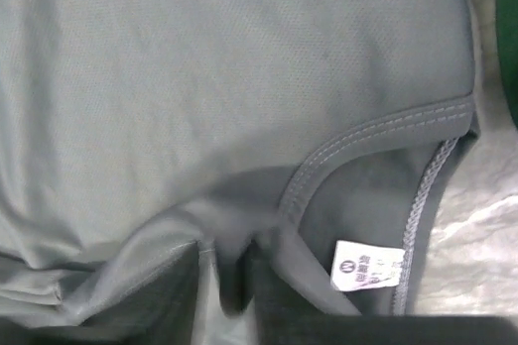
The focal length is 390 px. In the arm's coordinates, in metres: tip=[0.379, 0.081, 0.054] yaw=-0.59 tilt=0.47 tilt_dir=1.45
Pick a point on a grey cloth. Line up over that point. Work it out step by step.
Grey cloth: at (88, 96)
Where the gripper would land: (225, 248)
Error right in the image ≈ -0.074 m
Error up in the image ≈ 0.048 m
Image right, in the arm's axes = (cos(yaw), sin(yaw)) = (cos(-0.59), sin(-0.59)) = (0.831, -0.556)
Image up, in the arm's axes = (-sin(yaw), cos(yaw)) = (0.556, 0.831)
Move = error right · image right + error up · image up = -0.074 · (0.831, -0.556) + 0.048 · (0.556, 0.831) = (-0.035, 0.081) m
New position = tip + move = (0.379, 0.081) + (-0.035, 0.081) = (0.344, 0.162) m
Distance to move = √((-0.035)² + 0.081²) = 0.088 m
Lined up before the move (within 0.02 m)? 0.088 ≥ 0.02, so no
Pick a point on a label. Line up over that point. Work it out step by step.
Label: at (362, 267)
Where the gripper would land: (225, 248)
Error right in the image ≈ 0.056 m
Error up in the image ≈ -0.029 m
Image right, in the arm's axes = (cos(yaw), sin(yaw)) = (cos(-0.59), sin(-0.59)) = (0.831, -0.556)
Image up, in the arm's axes = (-sin(yaw), cos(yaw)) = (0.556, 0.831)
Move = error right · image right + error up · image up = 0.056 · (0.831, -0.556) + (-0.029) · (0.556, 0.831) = (0.030, -0.055) m
New position = tip + move = (0.379, 0.081) + (0.030, -0.055) = (0.409, 0.026) m
Distance to move = √(0.030² + (-0.055)²) = 0.063 m
Lined up before the move (within 0.02 m)? 0.063 ≥ 0.02, so no
